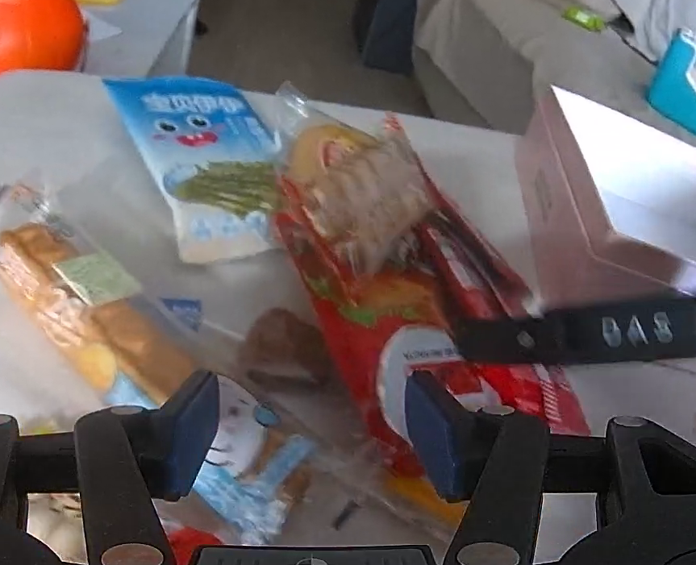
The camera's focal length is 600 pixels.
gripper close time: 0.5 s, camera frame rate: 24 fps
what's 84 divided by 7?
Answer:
it's 12
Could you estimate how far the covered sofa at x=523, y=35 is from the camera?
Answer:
Approximately 1.206 m.
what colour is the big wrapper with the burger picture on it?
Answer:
the burger wrapper is mostly red.
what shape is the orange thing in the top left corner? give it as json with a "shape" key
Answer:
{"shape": "rounded"}
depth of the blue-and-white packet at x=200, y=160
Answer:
Approximately 0.297 m.
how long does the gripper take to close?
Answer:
the gripper takes 0.5 s to close.
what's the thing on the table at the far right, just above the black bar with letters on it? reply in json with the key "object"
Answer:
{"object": "open box"}
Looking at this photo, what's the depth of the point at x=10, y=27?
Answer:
Approximately 0.449 m.
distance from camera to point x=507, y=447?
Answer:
Approximately 0.089 m.
